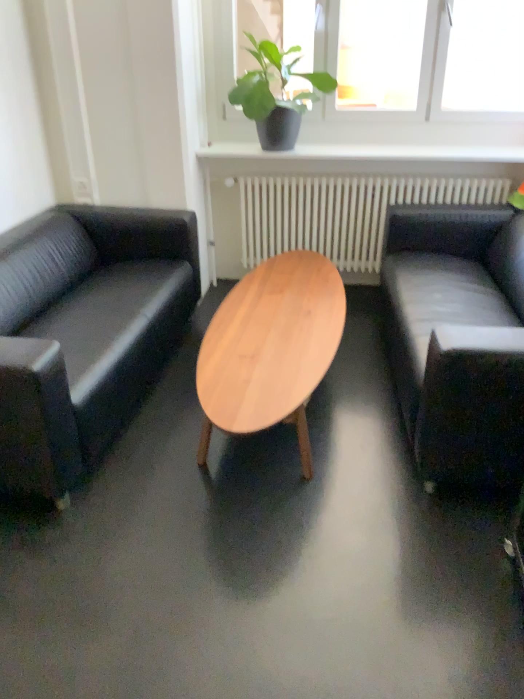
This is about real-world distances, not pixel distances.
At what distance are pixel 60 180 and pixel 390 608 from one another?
2.91 m

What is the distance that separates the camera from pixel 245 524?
2.08 metres

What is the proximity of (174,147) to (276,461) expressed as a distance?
1958mm

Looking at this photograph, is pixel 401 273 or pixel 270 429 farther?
pixel 401 273

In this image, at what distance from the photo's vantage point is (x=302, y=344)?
2.41m

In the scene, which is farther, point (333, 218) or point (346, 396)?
point (333, 218)

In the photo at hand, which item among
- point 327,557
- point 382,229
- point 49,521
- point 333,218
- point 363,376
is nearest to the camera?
point 327,557

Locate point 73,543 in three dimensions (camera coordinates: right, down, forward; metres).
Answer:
(-0.64, 0.69, 2.01)

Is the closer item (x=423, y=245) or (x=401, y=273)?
(x=401, y=273)

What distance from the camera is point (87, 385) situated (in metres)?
2.13

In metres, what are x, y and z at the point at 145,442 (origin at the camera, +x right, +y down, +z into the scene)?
(-0.50, 0.43, 2.52)

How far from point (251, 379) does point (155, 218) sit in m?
1.47

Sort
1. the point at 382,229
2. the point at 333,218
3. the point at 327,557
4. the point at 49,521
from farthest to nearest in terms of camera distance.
the point at 333,218
the point at 382,229
the point at 49,521
the point at 327,557

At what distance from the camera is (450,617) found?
1.74 meters

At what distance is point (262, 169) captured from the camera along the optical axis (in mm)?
3719

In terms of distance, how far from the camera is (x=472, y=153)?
11.4ft

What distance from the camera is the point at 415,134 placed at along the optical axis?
3.57 m

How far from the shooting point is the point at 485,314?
2.57 meters

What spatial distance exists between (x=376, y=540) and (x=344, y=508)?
0.18m

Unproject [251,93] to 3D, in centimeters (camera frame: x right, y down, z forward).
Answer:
(-6, -149, 352)

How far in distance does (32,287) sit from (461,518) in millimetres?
2095

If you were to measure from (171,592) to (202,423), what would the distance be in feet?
2.51

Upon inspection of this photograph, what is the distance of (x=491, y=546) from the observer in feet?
6.49
